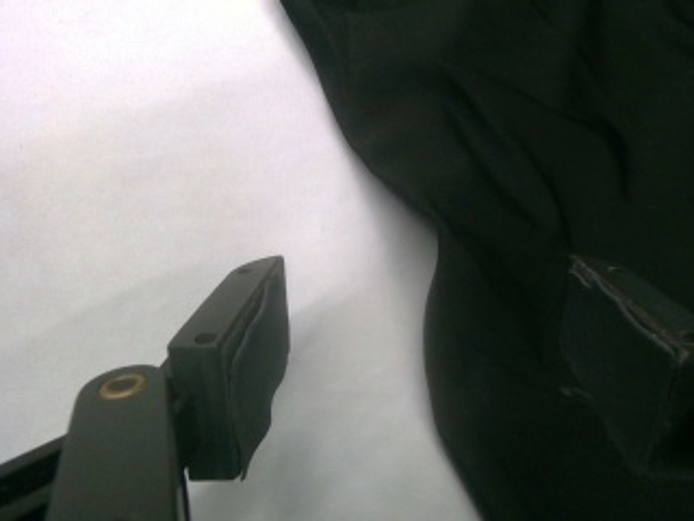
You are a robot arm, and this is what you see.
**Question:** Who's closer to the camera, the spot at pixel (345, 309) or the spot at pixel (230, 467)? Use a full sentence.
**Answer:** The nearer to the camera, of the spot at pixel (345, 309) and the spot at pixel (230, 467), is the spot at pixel (230, 467).

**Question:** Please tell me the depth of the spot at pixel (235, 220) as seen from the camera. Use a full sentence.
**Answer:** The depth of the spot at pixel (235, 220) is 5.3 in.

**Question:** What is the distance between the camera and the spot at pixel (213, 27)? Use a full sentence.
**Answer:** In this image, the depth of the spot at pixel (213, 27) is roughly 6.4 in.

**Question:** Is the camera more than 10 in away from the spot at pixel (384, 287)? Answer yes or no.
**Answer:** No.

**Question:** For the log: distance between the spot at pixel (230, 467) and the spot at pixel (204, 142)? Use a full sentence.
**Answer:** A straight line from the spot at pixel (230, 467) to the spot at pixel (204, 142) would be 4.0 in long.

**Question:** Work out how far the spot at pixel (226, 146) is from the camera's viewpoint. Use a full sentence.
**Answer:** The depth of the spot at pixel (226, 146) is 5.7 in.

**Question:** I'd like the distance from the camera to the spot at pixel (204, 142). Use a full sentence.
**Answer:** The camera sees the spot at pixel (204, 142) at a depth of 5.6 in.

